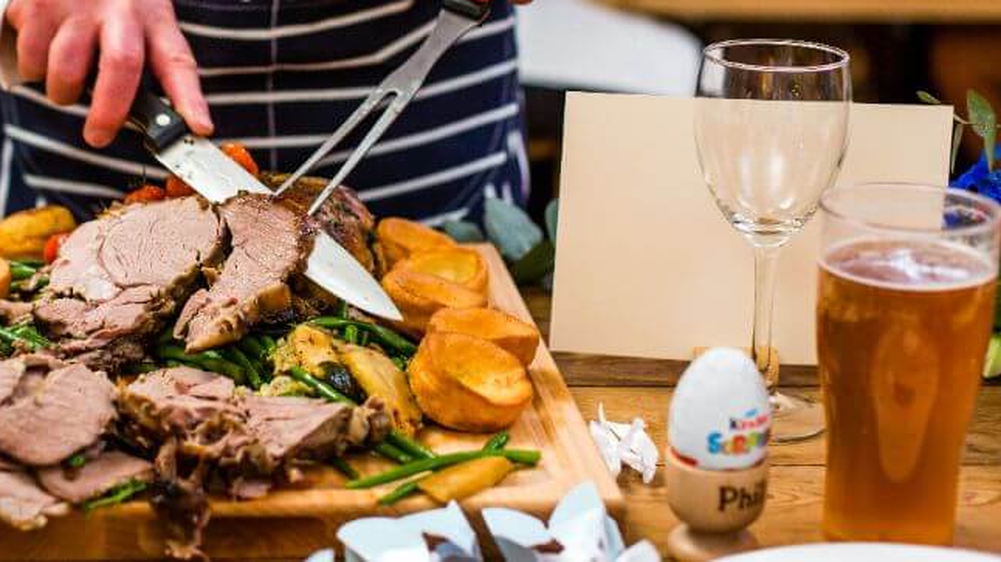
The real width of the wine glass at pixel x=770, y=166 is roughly 0.07 m.
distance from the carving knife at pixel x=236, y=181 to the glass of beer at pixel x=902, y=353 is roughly 0.40 m
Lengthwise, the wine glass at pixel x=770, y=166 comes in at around 0.20 m.
